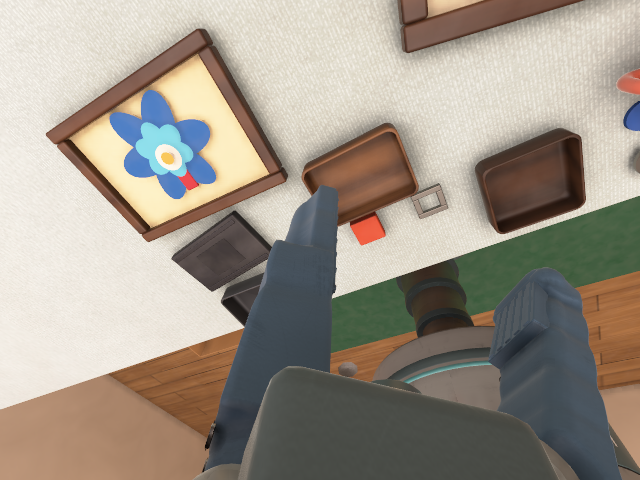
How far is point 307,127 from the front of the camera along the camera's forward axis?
0.320 m

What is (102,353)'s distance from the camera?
0.600 m

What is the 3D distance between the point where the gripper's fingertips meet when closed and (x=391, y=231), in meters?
0.253

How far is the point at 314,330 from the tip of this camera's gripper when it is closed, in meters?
0.088

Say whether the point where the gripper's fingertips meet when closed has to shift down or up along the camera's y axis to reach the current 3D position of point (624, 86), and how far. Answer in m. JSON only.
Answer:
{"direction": "up", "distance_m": 0.116}

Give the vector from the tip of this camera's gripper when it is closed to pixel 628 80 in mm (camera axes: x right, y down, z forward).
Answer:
(249, -120, 95)

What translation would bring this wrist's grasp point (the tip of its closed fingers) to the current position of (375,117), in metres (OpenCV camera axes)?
(0.053, -0.116, 0.160)

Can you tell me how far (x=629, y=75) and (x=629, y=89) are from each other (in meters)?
0.021

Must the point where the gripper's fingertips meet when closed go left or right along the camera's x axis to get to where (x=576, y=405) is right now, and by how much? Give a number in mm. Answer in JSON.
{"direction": "right", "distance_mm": 61}

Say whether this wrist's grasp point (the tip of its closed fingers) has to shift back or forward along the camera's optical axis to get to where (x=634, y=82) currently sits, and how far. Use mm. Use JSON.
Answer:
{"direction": "forward", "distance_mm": 89}

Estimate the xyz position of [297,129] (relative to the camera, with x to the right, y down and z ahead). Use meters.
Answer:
(-0.024, -0.120, 0.322)

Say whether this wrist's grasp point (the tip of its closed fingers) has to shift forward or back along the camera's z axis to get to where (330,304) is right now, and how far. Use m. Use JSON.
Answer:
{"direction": "back", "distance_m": 0.072}

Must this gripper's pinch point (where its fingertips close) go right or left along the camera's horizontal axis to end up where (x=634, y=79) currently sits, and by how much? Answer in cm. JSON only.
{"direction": "right", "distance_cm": 25.0}

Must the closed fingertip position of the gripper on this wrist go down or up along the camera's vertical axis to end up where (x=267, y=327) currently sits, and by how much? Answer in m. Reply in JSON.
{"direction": "down", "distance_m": 0.031}

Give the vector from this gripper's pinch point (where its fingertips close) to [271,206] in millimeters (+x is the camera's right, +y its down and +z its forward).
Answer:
(-67, -31, 229)

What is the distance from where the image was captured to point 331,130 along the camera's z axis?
1.051ft

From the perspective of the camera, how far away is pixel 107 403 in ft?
6.700

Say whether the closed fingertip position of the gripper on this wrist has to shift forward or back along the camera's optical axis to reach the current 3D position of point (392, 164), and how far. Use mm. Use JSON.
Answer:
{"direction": "forward", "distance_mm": 183}
